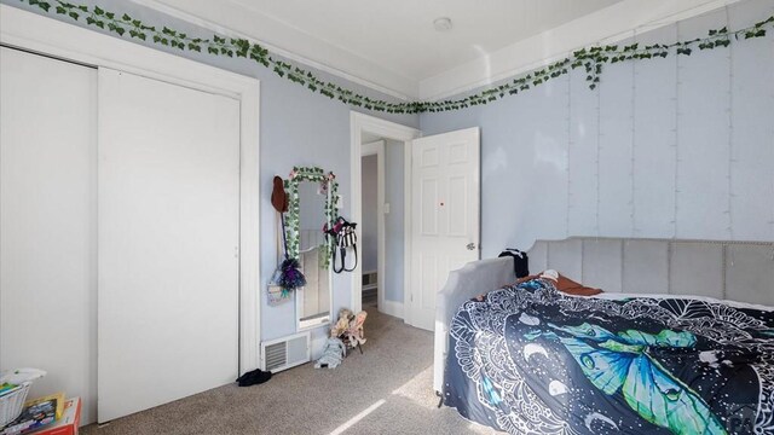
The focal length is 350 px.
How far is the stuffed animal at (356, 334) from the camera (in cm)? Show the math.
Edge pixels: (363, 310), (361, 353)
Real size ≈ 36.6 cm
Apparent size = √((363 − 361)² + (353 − 310)²) = 43 px
Distance from the camera = focal length × real size ÷ apparent size = 350 × 36.6 ÷ 43 = 297.9 cm
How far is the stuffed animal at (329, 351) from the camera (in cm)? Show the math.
Edge pixels: (340, 339), (325, 368)
Real size ≈ 25.9 cm
Apparent size = √((340 − 325)² + (368 − 339)²) = 33 px
Distance from the camera = focal length × real size ÷ apparent size = 350 × 25.9 ÷ 33 = 274.7 cm
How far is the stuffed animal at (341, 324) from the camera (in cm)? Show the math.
Edge pixels: (349, 309), (334, 337)
Real size ≈ 26.6 cm
Apparent size = √((349 − 334)² + (337 − 309)²) = 32 px
Distance from the camera = focal length × real size ÷ apparent size = 350 × 26.6 ÷ 32 = 290.9 cm
